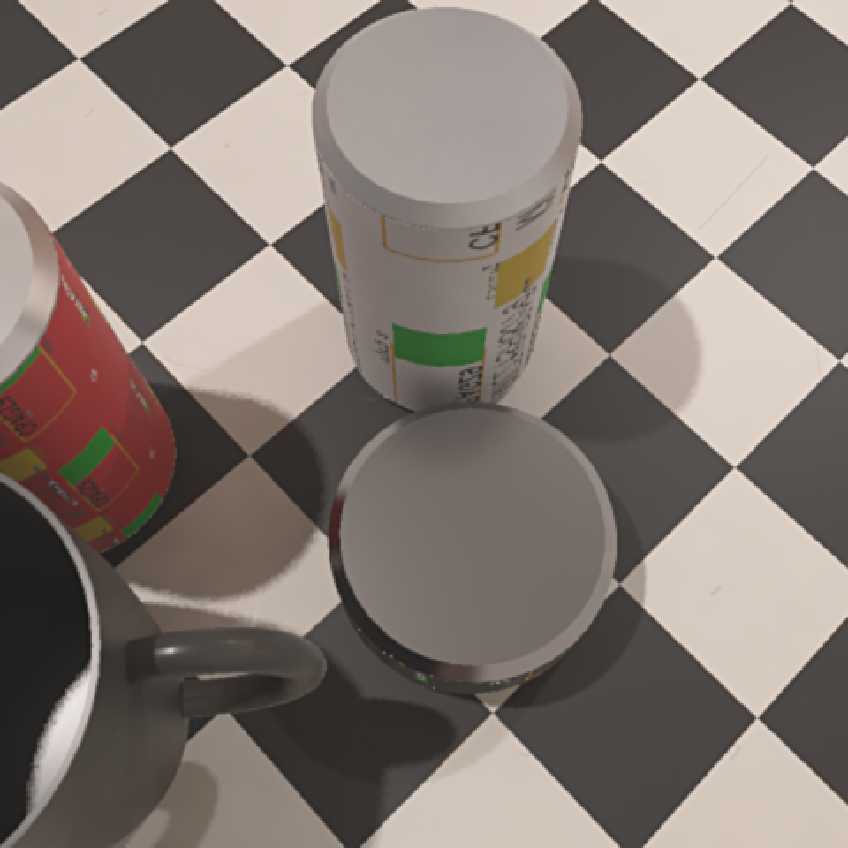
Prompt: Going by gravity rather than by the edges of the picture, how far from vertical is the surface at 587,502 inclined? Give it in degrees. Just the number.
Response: 89

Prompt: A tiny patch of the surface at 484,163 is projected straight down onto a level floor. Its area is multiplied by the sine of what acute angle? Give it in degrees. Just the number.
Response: 90

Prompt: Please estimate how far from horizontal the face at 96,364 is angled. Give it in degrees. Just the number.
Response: 90

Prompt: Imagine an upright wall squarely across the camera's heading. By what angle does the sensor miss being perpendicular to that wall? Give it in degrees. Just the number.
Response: 22

